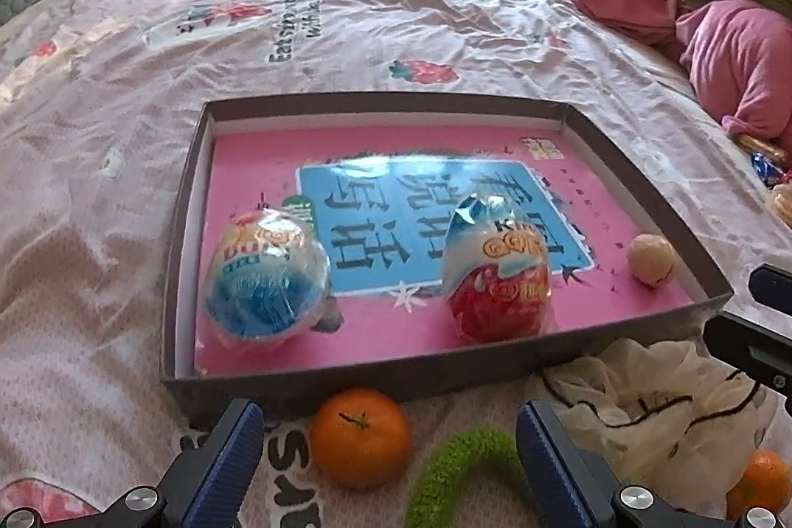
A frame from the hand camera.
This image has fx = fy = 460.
If someone meant to list the blue wrapped egg at 265,290 and the red wrapped egg at 501,279 from right to left but mistakenly went left to right, which would they name first, the red wrapped egg at 501,279 or the blue wrapped egg at 265,290? Format: JSON
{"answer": "the blue wrapped egg"}
Measuring each object's horizontal distance from the right edge of the image, which is farther, the red wrapped egg at 501,279 or the blue wrapped egg at 265,290? Format: JSON
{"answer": "the blue wrapped egg"}
If this photo were placed immediately to the right of another photo, would the shallow brown tray at 179,254 be closer to the join than to this photo's outer edge? Format: JSON
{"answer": "yes"}
